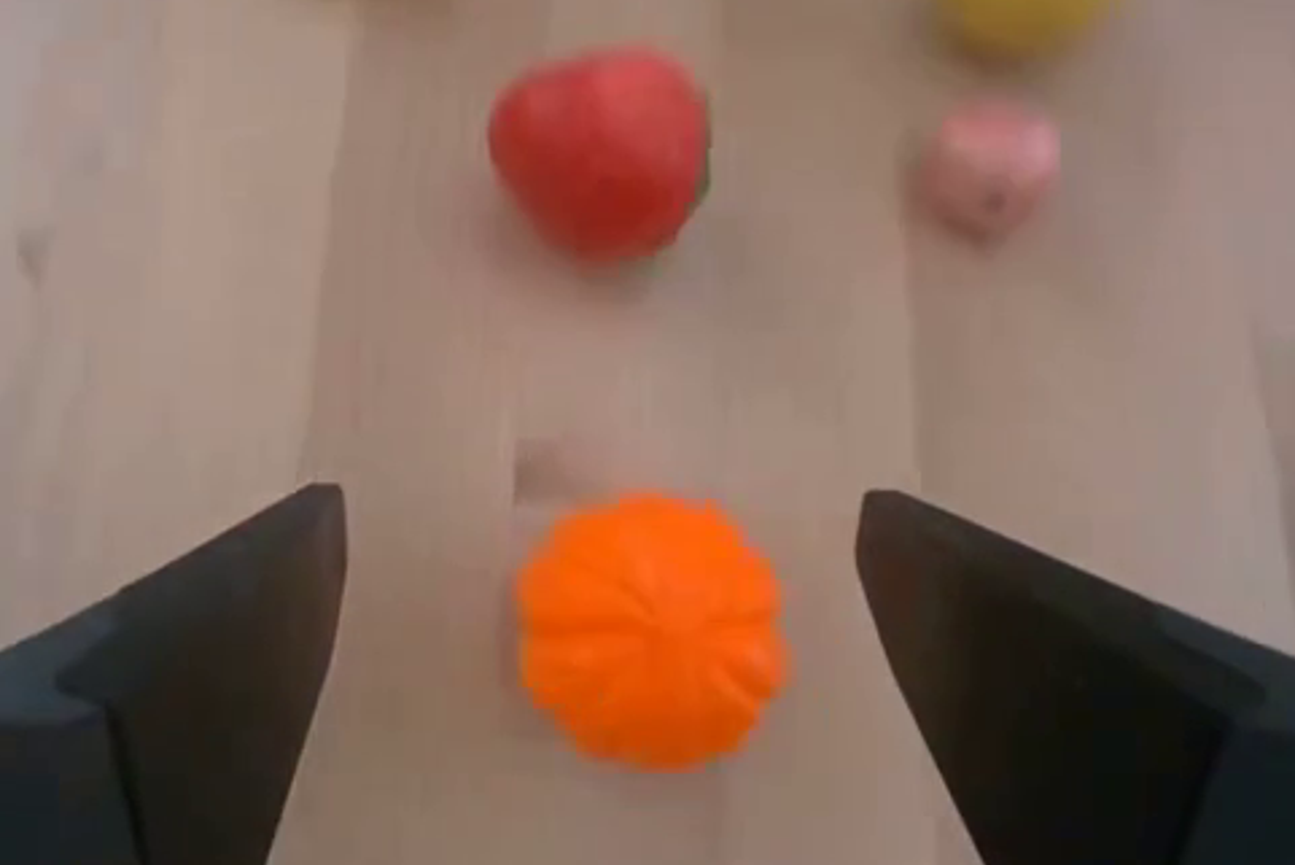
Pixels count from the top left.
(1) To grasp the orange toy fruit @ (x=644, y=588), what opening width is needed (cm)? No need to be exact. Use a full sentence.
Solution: Measured across, the orange toy fruit @ (x=644, y=588) comes to 5 centimeters.
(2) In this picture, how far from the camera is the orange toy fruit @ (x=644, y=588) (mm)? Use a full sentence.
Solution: Looking through the camera, the orange toy fruit @ (x=644, y=588) is about 158 millimeters away.
